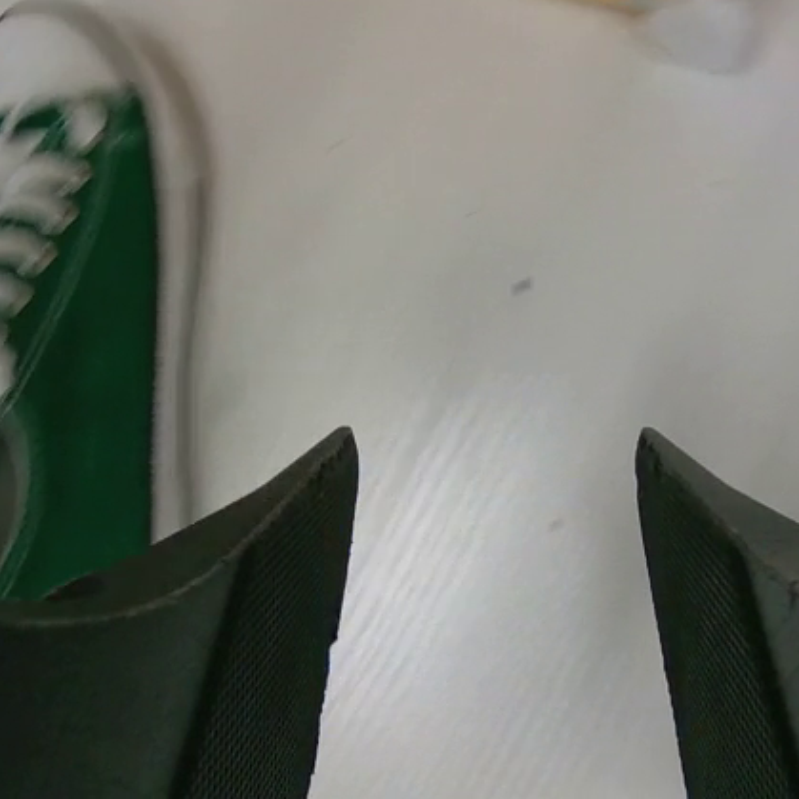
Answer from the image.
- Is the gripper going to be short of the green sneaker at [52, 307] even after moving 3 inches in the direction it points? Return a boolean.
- True
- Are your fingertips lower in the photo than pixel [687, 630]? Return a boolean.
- False.
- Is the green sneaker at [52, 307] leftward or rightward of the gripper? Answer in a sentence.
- To grasp the green sneaker at [52, 307], the jaws have to slide left.
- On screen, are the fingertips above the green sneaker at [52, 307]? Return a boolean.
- False.
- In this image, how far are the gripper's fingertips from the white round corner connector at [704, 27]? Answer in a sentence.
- Measured at the fingertips, my distance to the white round corner connector at [704, 27] is 195 millimeters.
